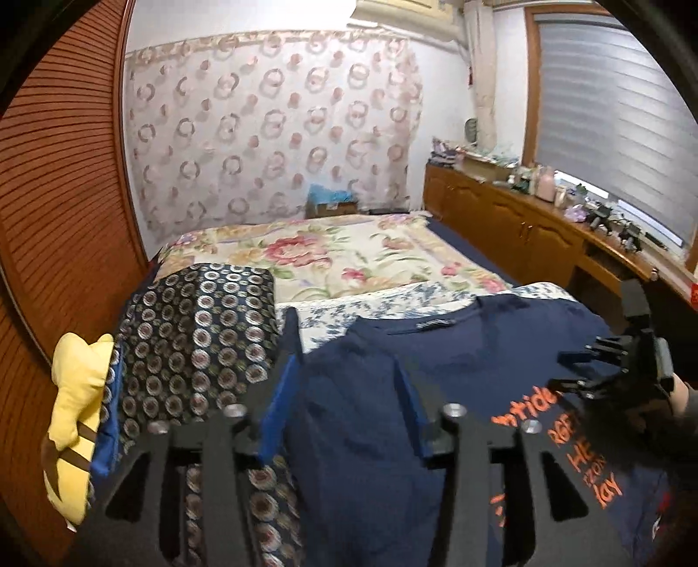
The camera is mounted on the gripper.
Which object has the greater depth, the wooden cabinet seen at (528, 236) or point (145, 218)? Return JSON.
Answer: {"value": "point (145, 218)"}
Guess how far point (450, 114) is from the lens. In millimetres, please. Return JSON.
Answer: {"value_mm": 1904}
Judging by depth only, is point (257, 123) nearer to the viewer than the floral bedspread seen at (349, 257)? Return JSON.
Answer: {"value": false}
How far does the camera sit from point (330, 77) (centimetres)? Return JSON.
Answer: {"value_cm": 149.4}
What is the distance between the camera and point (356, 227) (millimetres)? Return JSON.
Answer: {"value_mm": 1350}
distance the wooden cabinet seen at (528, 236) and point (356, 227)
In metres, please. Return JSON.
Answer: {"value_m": 1.025}
